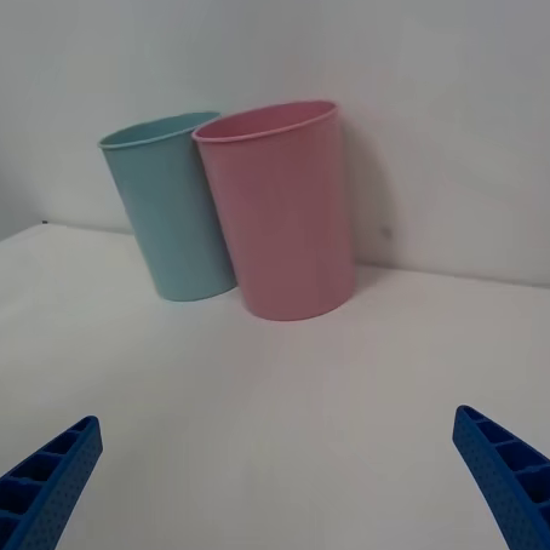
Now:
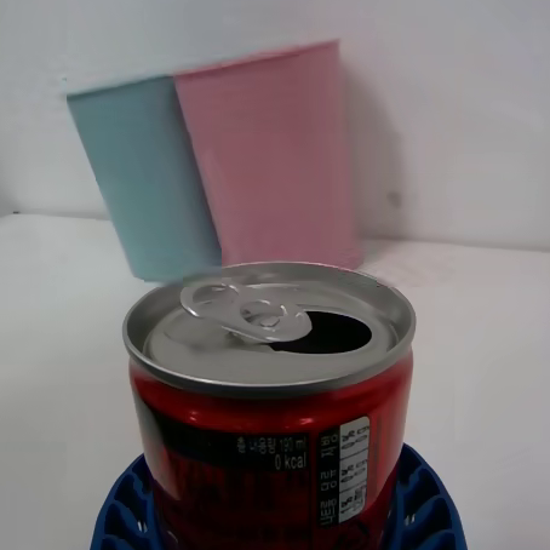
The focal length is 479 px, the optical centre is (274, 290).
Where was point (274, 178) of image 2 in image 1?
[281, 226]
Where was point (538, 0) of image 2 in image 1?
[503, 81]
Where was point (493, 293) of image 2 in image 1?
[464, 324]
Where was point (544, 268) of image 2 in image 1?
[510, 301]
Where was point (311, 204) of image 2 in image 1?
[312, 245]
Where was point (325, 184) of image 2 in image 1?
[324, 229]
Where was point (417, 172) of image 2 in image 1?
[405, 212]
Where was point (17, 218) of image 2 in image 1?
[46, 229]
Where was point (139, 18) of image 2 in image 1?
[162, 65]
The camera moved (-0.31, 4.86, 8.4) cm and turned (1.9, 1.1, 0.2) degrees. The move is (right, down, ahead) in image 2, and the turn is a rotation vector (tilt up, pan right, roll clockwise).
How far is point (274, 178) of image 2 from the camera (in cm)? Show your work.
Same point in image 1: (281, 226)
Lens distortion: small
With the camera's turn undone = (281, 226) rotated by (-1.9, -1.1, -0.2) degrees = (272, 242)
Shift in y = 242 - 178 = 64 px
Pixels from centre = 242 - 290 = -48 px
Depth = (focal length * move down - pixels from centre * move ahead) / shift = (479 * 4.86 - (-48) * 8.4) / 64 = (2327.94 - (-403.2)) / 64 = 2731.14 / 64 = 42.7 cm
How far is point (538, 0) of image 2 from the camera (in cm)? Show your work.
Same point in image 1: (503, 81)
Lens distortion: too large to triangulate
Depth ~ 38.5 cm
